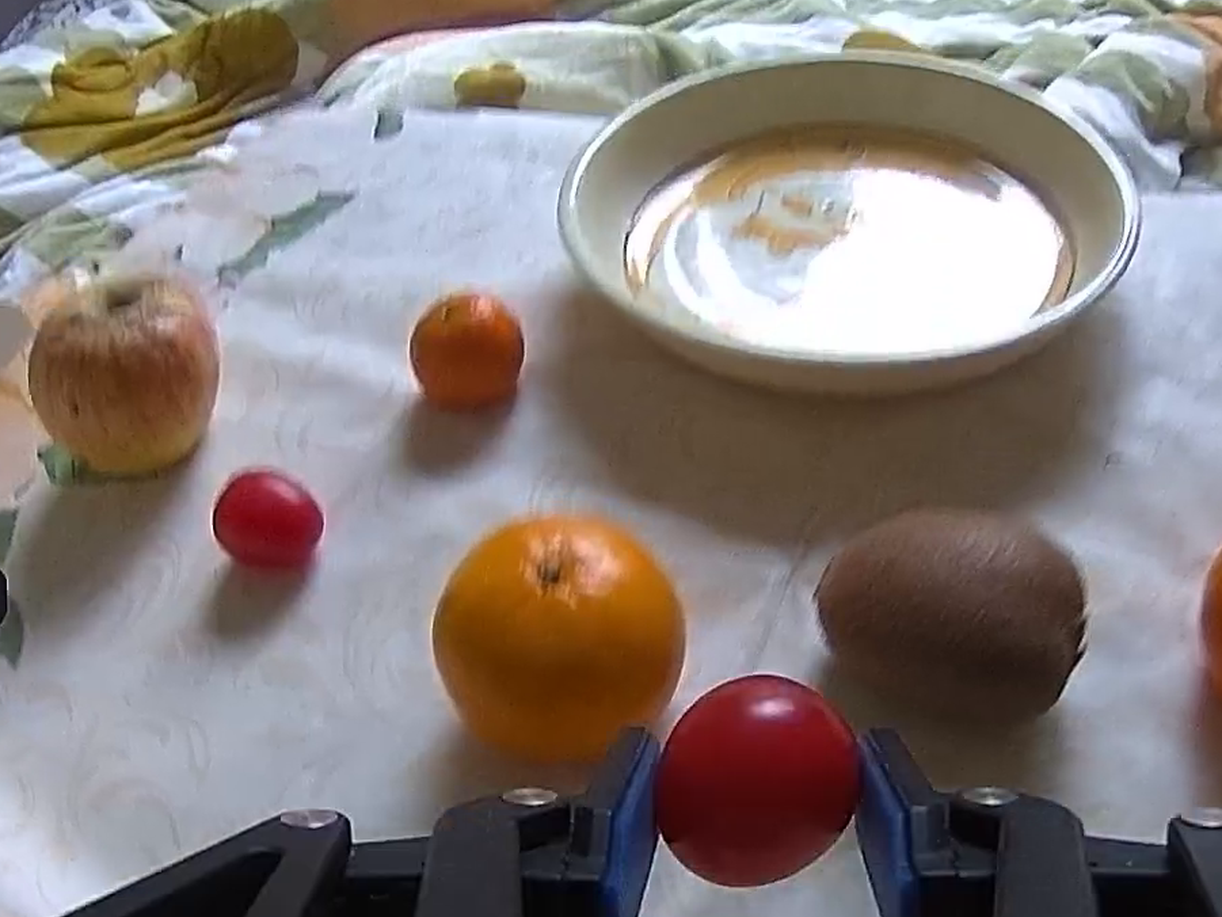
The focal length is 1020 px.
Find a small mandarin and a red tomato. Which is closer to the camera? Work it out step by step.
Small mandarin: pixel (467, 347), depth ≈ 29.5 cm
Red tomato: pixel (758, 782), depth ≈ 12.6 cm
Compare the depths: 12.6 < 29.5
Closer to the camera: red tomato
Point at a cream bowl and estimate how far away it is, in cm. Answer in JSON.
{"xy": [1091, 182], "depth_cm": 33.3}
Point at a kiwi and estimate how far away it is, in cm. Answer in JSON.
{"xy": [951, 612], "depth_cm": 21.3}
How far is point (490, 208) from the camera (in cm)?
38.7
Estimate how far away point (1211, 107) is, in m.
0.726
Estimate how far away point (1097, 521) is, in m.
0.268
